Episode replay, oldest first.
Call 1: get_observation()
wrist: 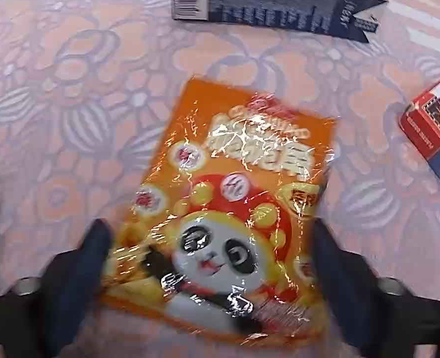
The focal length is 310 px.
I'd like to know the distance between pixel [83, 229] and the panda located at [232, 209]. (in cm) I'd say 6.2 centimetres.
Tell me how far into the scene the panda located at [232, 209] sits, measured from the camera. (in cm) Close to 11.6 centimetres.
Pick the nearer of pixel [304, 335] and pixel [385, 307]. Pixel [385, 307].
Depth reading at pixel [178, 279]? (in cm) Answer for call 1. Depth: 10.6 centimetres.
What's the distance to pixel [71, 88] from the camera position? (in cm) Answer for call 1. Looks like 14.7 centimetres.
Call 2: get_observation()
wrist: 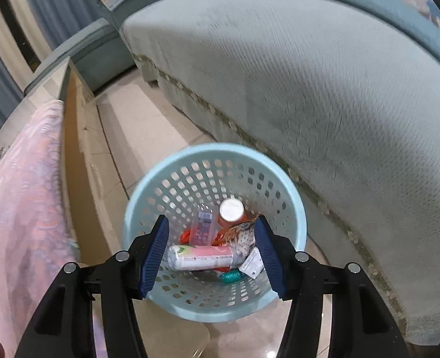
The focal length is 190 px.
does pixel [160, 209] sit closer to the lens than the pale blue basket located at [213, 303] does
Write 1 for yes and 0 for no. 0
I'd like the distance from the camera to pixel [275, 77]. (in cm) The camera is 20.3 centimetres from pixel [275, 77].
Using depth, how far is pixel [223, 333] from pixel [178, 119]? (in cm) Best guess: 74.4 centimetres.
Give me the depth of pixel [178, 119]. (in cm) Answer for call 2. That's 71.4 centimetres.
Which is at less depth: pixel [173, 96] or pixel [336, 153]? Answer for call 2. Looks like pixel [336, 153].
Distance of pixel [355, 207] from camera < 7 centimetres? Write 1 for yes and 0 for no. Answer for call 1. 0
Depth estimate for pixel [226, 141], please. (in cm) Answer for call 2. 49.4 centimetres or so.
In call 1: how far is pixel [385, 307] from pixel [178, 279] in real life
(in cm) Just about 7.0 centimetres.
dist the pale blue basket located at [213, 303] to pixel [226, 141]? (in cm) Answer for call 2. It comes to 38.6 centimetres.
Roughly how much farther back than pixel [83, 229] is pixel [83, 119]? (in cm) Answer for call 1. The gap is 2.1 centimetres.
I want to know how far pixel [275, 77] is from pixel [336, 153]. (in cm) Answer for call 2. Looks like 12.1 centimetres.
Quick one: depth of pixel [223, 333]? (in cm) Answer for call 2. Roughly 36.4 centimetres from the viewpoint.
